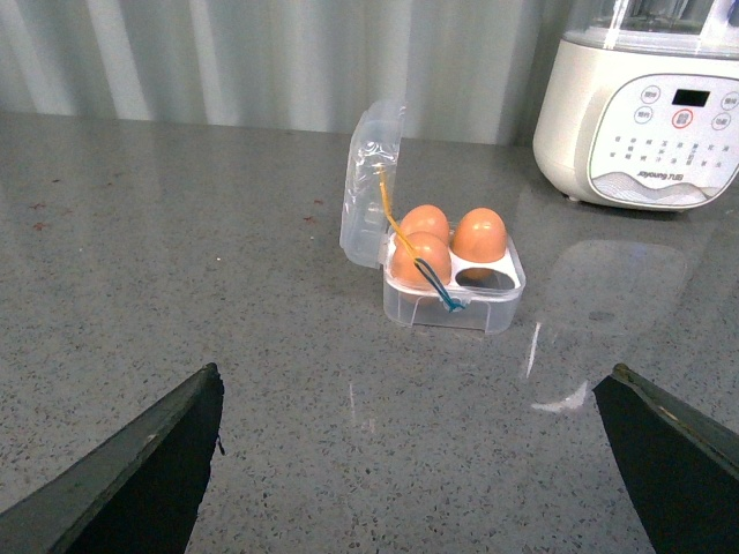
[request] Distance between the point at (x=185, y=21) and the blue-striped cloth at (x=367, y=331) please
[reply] There isn't a blue-striped cloth in this view.
